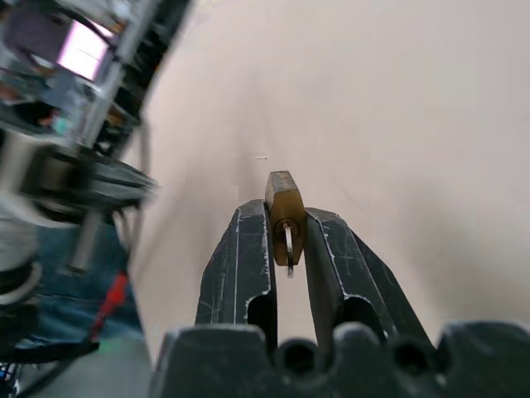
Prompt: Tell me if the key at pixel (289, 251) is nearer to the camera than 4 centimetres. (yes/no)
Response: No

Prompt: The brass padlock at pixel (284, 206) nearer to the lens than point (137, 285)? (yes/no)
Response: Yes

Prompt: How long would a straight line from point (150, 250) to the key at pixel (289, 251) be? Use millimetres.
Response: 313 millimetres

